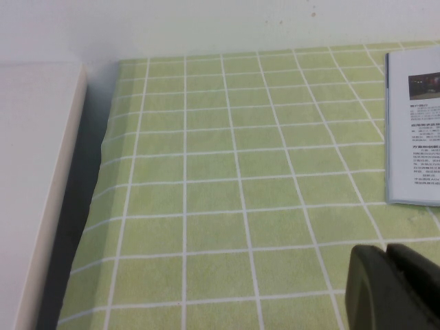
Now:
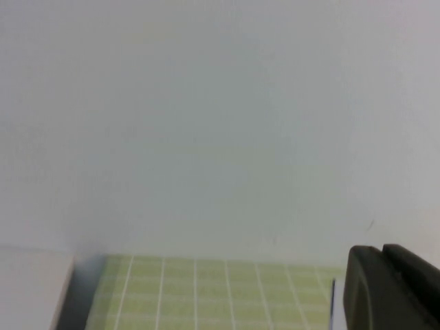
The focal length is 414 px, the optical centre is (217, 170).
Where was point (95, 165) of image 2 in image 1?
out of view
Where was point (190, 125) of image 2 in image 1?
out of view
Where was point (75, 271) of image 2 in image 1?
[88, 83]
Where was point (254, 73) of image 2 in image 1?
out of view
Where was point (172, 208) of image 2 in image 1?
out of view
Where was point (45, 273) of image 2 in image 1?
[53, 84]
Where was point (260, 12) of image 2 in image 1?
out of view
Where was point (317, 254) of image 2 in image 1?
[366, 28]
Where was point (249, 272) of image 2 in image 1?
[285, 59]
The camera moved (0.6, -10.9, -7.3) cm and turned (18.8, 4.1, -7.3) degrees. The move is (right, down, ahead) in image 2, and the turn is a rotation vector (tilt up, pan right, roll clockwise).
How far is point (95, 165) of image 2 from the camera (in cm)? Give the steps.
Same point in image 1: out of view, so can't triangulate
Depth ≈ 57.9 cm
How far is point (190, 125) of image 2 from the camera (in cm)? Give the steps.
Same point in image 1: out of view, so can't triangulate
Depth ≈ 56.4 cm
